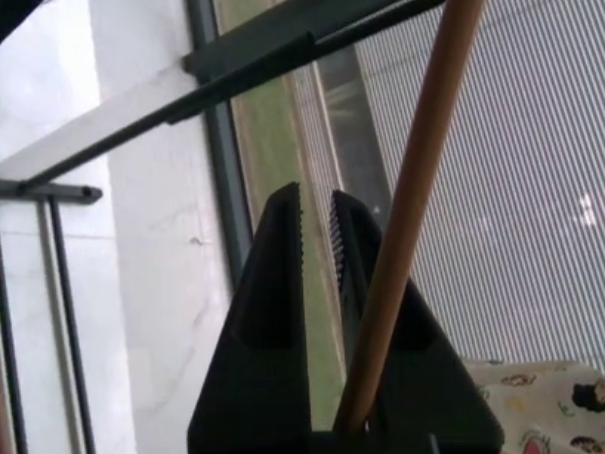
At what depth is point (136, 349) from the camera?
1.118 m

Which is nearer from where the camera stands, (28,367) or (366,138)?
(28,367)

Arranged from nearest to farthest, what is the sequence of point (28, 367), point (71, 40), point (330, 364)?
point (28, 367)
point (71, 40)
point (330, 364)

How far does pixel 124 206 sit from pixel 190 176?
286mm

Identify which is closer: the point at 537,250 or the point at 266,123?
the point at 537,250

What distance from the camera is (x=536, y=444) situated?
60.3cm

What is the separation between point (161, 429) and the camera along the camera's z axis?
1.131 metres

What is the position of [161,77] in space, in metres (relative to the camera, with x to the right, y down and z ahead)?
(-0.425, -0.451, 1.405)

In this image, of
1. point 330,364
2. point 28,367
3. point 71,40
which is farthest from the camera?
point 330,364

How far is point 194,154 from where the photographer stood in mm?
1462

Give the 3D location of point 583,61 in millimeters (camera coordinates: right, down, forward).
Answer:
(692, -411, 1206)

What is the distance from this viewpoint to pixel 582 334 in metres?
1.176

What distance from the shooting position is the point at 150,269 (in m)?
1.206

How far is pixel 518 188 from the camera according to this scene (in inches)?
49.03

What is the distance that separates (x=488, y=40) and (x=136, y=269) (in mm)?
1094

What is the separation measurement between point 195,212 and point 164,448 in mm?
640

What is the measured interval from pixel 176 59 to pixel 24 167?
692mm

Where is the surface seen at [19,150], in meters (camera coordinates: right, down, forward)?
(-0.595, -0.162, 0.962)

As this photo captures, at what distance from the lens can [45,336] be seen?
0.929 metres

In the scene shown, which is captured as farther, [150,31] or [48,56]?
[150,31]

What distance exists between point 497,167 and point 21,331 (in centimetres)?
116.9

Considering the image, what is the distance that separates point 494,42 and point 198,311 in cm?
108.6

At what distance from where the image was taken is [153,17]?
4.696 ft
